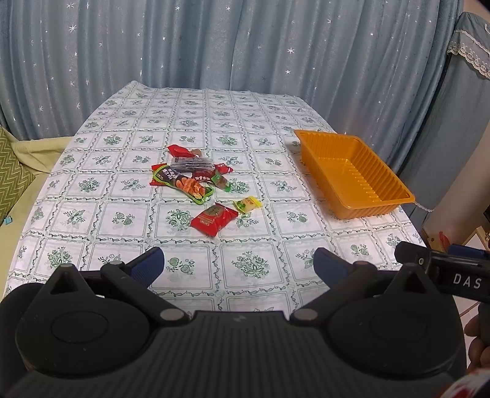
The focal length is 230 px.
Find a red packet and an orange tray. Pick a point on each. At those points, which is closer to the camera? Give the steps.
Red packet: pixel (215, 217), depth ≈ 34.4 cm
Orange tray: pixel (358, 185), depth ≈ 51.0 cm
Compare the depths: 34.4 < 51.0
Closer to the camera: red packet
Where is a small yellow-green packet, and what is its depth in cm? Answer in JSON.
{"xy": [249, 203], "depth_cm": 40.3}
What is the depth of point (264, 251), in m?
0.345
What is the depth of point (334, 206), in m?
0.409
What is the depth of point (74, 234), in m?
0.307
